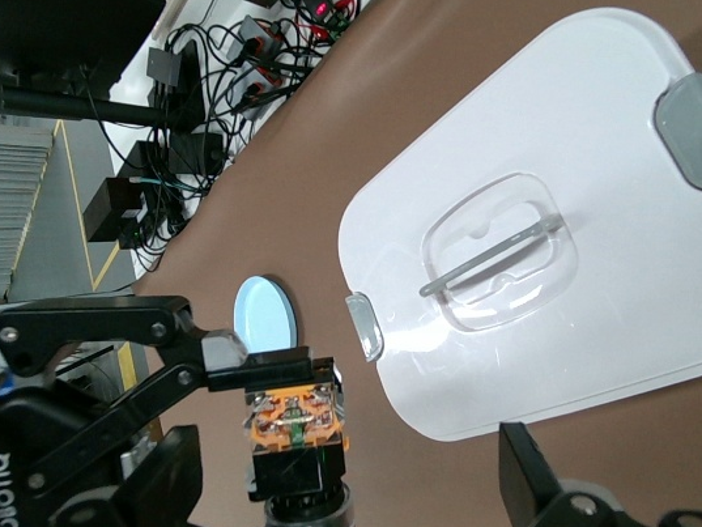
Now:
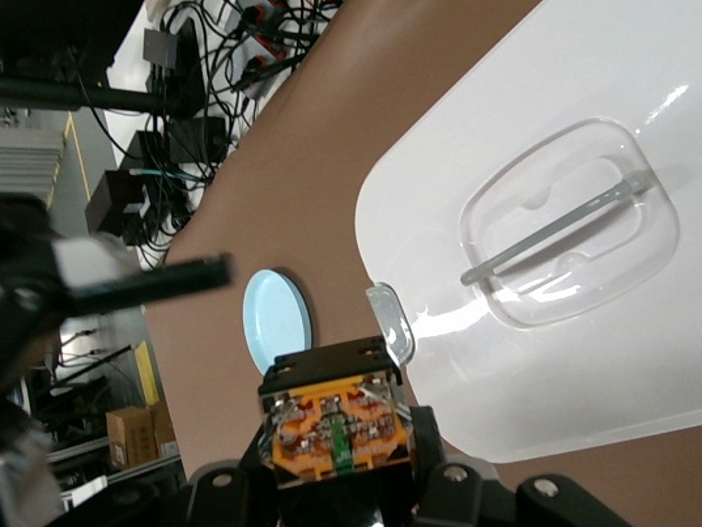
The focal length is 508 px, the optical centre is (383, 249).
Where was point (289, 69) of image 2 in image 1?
[284, 97]
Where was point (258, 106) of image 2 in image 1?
[254, 126]
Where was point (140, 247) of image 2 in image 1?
[135, 251]
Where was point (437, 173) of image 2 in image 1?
[405, 205]
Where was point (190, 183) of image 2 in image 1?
[187, 193]
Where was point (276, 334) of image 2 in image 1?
[264, 334]
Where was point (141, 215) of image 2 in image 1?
[138, 220]
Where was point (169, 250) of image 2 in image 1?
[163, 254]
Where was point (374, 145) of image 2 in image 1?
[358, 170]
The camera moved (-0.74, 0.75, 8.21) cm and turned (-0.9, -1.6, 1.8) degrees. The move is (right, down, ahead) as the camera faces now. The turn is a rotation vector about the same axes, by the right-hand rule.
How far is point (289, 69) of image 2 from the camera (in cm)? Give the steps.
In image 1: (284, 97)
Lens distortion: small
Corrected for the turn = (284, 97) rotated by (0.9, 1.6, -1.8) degrees = (293, 92)
Shift in y = 92 - 69 = 23 px
Pixels from centre = 92 - 249 = -157 px
Depth = (focal length * move down - pixels from centre * move ahead) / shift = (508 * 0.75 - (-157) * 8.21) / 23 = (381 - (-1288.97)) / 23 = 1669.97 / 23 = 72.6 cm
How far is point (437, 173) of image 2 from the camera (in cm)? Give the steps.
In image 1: (405, 205)
Lens distortion: small
Corrected for the turn = (405, 205) rotated by (0.9, 1.6, -1.8) degrees = (418, 196)
Shift in y = 196 - 173 = 23 px
Pixels from centre = 196 - 249 = -53 px
Depth = (focal length * move down - pixels from centre * move ahead) / shift = (508 * 0.75 - (-53) * 8.21) / 23 = (381 - (-435.13)) / 23 = 816.13 / 23 = 35.5 cm
